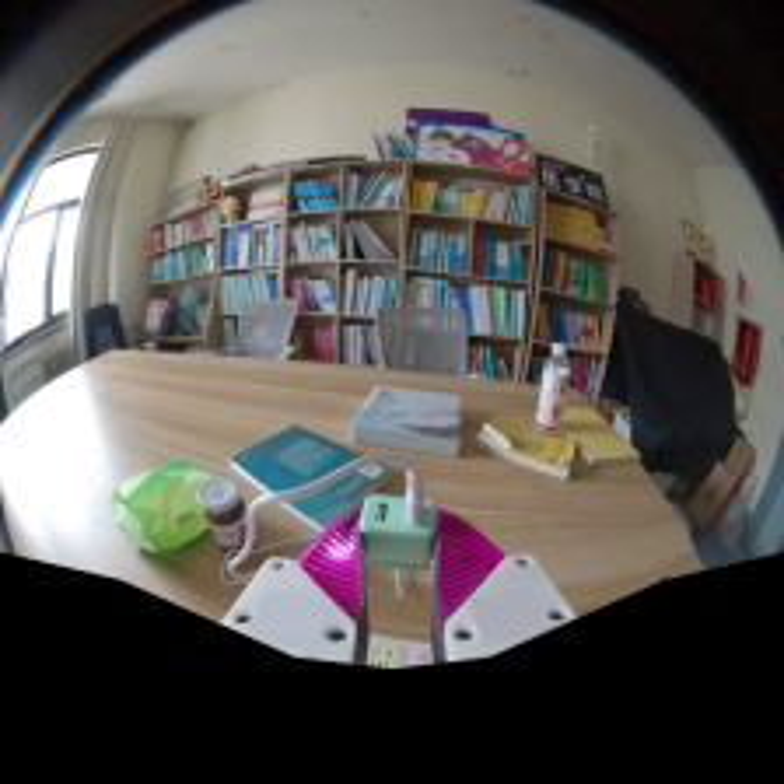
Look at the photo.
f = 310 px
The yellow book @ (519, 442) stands 4 centimeters high.
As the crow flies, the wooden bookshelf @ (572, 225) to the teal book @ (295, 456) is 207 centimeters.
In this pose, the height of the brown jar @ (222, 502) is 10 centimeters.
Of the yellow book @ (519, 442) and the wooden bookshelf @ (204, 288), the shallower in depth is the yellow book.
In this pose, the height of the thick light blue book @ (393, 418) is 5 centimeters.
